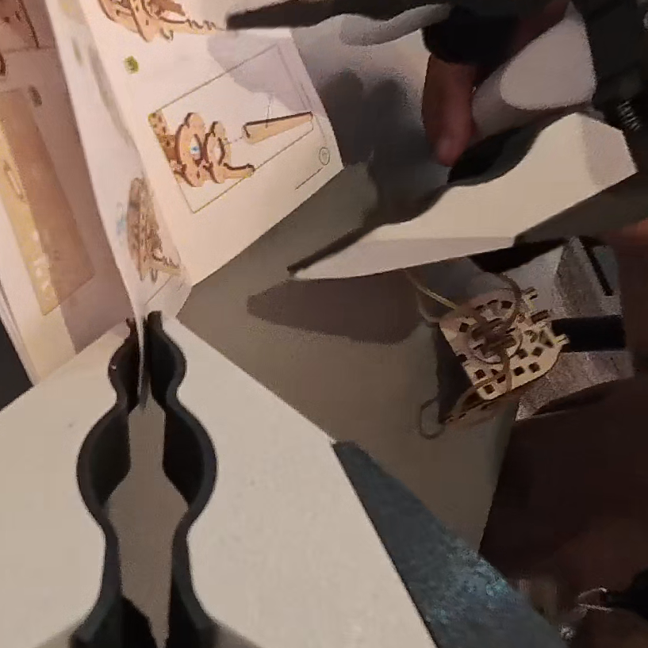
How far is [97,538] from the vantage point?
0.241ft

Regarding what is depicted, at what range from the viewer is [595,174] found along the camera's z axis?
220 millimetres

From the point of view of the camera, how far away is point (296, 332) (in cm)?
24.2

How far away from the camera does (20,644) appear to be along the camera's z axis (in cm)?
5.8

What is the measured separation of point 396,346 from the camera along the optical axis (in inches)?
11.60

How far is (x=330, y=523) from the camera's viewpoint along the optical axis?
0.276 feet
